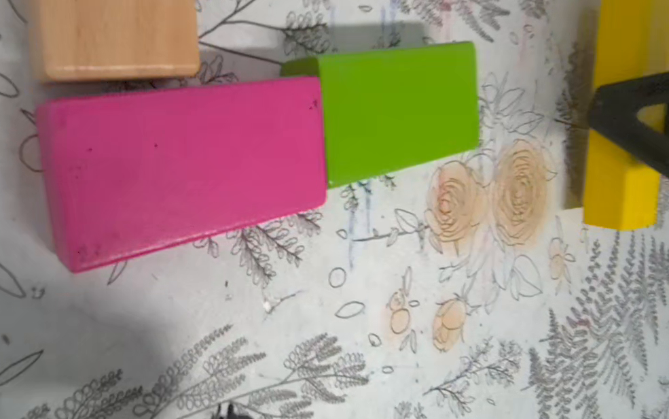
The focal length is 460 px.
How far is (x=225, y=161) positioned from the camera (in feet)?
0.29

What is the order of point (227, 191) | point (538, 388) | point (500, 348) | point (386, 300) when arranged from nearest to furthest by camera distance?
1. point (227, 191)
2. point (386, 300)
3. point (500, 348)
4. point (538, 388)

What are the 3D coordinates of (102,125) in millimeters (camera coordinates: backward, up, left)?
(-71, 13, 40)

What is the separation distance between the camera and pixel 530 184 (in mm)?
203

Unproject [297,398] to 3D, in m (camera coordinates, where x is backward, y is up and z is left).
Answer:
(-0.130, -0.048, 0.011)

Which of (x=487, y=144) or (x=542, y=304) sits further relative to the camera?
(x=542, y=304)

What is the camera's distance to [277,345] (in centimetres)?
12.3

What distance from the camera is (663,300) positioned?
1.018 ft

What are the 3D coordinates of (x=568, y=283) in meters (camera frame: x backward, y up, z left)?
(-0.232, -0.028, -0.095)

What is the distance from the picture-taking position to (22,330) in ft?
0.26

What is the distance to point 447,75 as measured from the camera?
13.7 cm

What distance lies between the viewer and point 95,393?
0.09 metres

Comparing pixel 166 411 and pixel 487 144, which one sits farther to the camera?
pixel 487 144

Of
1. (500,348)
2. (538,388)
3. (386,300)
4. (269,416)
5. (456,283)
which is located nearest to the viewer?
(269,416)

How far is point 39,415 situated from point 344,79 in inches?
3.74

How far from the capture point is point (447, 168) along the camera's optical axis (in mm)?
165

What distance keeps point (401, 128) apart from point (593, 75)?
139 millimetres

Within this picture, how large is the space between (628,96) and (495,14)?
6.2cm

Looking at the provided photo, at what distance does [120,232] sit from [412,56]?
0.282 feet

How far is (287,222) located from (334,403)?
0.05 m

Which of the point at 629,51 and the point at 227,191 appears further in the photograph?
the point at 629,51

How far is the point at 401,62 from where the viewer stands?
12.3 cm

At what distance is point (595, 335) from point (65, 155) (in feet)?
0.84
